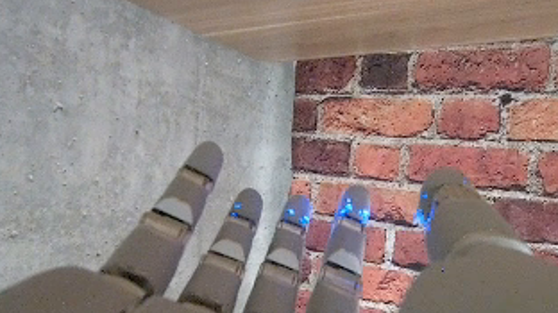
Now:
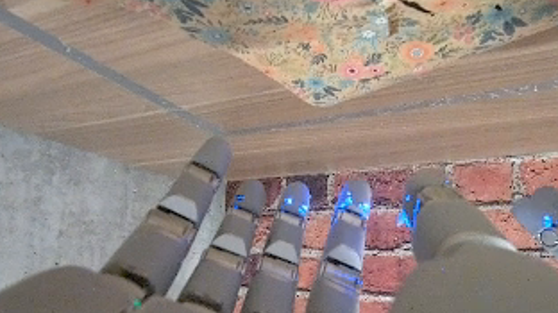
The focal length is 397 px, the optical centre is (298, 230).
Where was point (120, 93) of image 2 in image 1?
out of view
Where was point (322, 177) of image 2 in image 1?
[404, 57]
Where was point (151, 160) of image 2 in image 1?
[222, 28]
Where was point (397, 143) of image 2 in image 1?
[502, 8]
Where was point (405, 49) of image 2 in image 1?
out of view
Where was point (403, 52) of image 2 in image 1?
out of view
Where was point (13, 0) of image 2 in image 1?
out of view
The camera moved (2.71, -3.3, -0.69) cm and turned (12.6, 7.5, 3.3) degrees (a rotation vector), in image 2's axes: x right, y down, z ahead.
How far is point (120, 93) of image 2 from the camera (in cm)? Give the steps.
Same point in image 1: out of view, so can't triangulate
Depth by eye ~ 38.3 cm
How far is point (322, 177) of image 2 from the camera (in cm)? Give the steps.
Same point in image 1: (404, 57)
Lens distortion: small, but non-square pixels can throw off triangulation
Depth by eye ~ 72.1 cm
